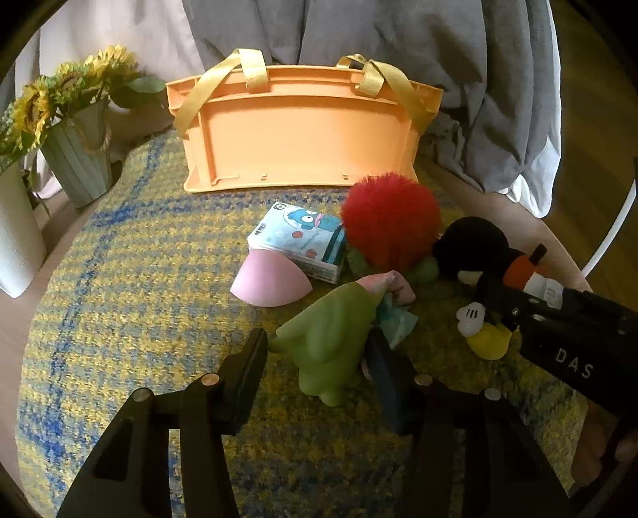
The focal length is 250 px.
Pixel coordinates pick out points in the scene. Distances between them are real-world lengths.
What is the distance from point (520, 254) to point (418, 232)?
0.081m

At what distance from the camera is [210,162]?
0.230 meters

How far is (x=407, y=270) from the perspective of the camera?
0.541 feet

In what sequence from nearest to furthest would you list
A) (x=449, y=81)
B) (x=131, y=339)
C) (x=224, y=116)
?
(x=131, y=339), (x=224, y=116), (x=449, y=81)

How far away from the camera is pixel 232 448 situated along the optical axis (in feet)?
0.327

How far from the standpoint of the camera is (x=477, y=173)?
1.094 ft

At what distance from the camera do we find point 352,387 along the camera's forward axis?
12.7 cm

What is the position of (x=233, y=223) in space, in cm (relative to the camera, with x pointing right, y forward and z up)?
(-7.8, 22.1, 4.5)

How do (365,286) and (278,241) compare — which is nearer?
(365,286)

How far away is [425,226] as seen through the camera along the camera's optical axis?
15.2cm

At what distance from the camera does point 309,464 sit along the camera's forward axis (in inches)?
3.85

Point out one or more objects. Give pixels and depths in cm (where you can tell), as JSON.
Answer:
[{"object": "big grey cloth", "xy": [398, 36]}, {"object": "orange basket", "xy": [294, 132], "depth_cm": 22.1}, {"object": "green pot", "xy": [79, 159]}, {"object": "green soft toy", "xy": [330, 339], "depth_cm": 9.7}, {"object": "white pot", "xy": [16, 235]}, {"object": "fluffy red ball", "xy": [390, 218], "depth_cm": 15.0}]

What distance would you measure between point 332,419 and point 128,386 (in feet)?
0.430

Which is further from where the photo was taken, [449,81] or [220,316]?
[449,81]

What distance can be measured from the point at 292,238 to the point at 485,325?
0.147 meters

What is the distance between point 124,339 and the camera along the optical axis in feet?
0.433

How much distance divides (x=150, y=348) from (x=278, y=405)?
0.095 meters

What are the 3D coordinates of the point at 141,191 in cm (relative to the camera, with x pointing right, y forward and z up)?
(-24.5, 26.7, 11.2)
